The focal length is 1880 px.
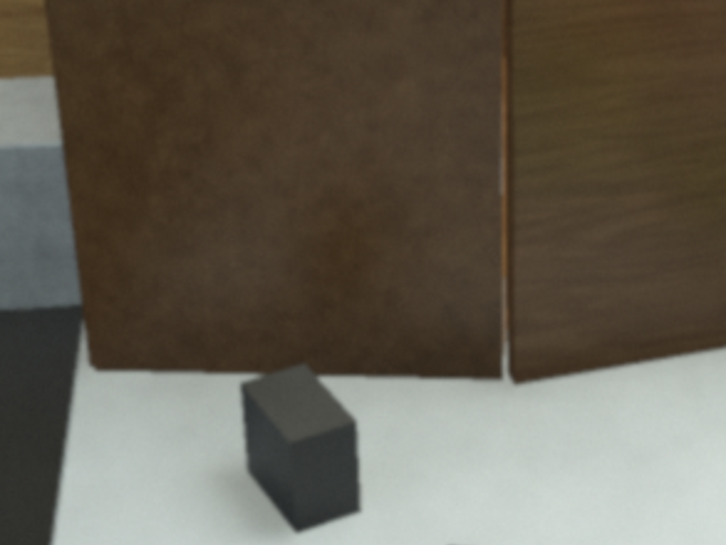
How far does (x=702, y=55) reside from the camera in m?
0.94

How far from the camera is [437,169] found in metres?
0.96

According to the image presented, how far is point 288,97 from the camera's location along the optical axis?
0.95 meters

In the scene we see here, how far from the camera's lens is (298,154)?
0.97 metres

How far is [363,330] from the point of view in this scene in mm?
1018

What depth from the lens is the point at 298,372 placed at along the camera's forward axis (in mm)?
940

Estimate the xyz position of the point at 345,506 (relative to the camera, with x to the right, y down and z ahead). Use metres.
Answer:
(-0.008, 0.113, 0.920)

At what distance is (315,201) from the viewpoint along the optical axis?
982mm

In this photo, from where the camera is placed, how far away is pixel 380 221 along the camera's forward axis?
0.98 m

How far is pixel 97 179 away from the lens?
3.251ft
